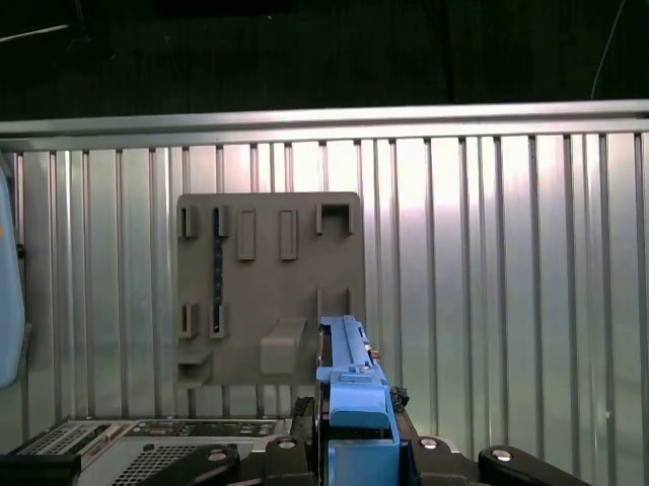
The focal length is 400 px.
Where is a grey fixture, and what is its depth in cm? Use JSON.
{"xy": [269, 289], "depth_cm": 44.8}
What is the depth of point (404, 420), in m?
0.13
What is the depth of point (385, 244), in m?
0.46
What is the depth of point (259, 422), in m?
0.44
